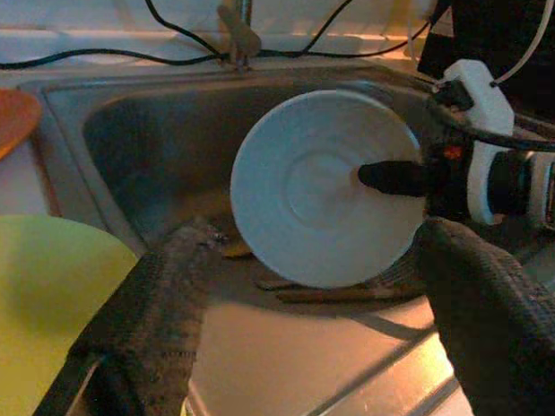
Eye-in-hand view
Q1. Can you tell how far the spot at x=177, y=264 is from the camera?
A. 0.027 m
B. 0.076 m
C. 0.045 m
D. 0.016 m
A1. B

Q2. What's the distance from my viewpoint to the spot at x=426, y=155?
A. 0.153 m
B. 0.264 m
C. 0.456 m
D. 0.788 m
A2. B

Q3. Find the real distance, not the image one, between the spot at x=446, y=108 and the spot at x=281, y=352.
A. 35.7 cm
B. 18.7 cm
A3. B

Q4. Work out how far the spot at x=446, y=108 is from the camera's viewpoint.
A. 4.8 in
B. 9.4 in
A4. B

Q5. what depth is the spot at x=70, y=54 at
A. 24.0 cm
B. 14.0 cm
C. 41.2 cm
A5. C

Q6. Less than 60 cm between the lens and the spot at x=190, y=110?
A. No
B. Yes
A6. B

